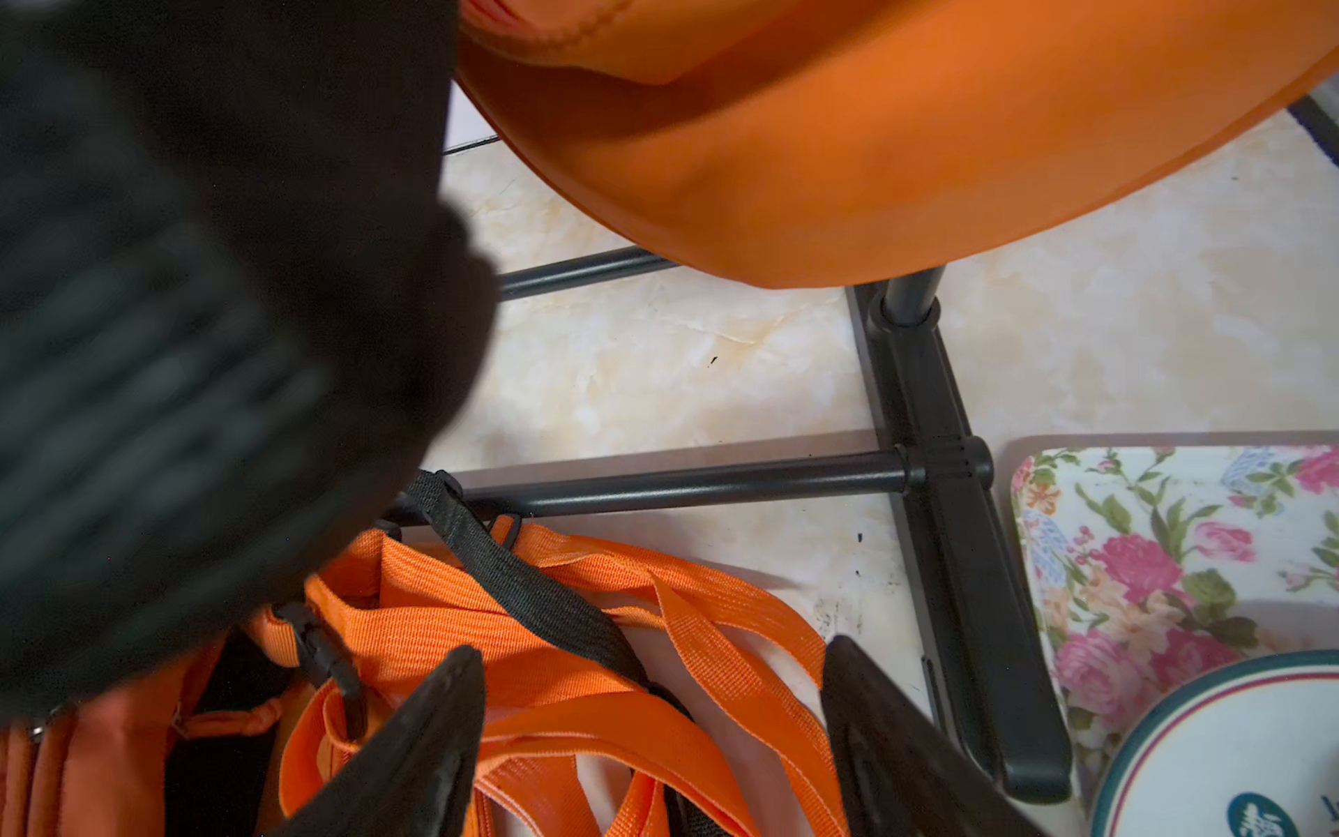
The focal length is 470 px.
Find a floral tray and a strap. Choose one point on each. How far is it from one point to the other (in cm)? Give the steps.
Floral tray: at (1178, 545), depth: about 20.7 cm
Strap: at (555, 614), depth: about 23.1 cm
Offset in the image plane: about 28.3 cm
Depth offset = 23.1 - 20.7 = 2.4 cm
Total distance = sqrt(offset in the image plane^2 + depth offset^2) = sqrt(28.3^2 + 2.4^2) = 28.4 cm
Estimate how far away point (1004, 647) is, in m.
0.180
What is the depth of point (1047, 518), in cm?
22.1
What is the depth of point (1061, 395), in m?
0.247
